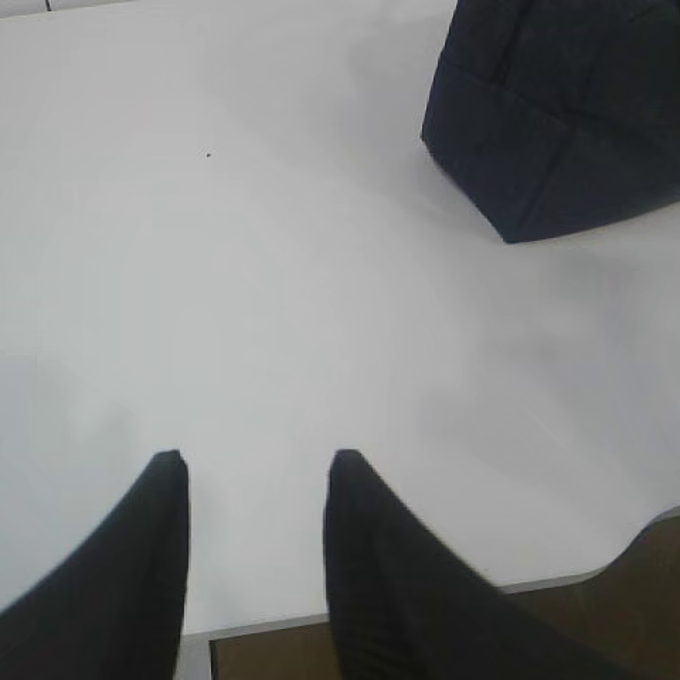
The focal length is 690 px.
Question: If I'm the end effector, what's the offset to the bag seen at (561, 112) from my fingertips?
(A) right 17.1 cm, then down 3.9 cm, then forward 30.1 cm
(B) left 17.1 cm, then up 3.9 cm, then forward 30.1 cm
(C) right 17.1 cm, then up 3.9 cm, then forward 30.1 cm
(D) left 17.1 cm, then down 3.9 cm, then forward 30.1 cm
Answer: C

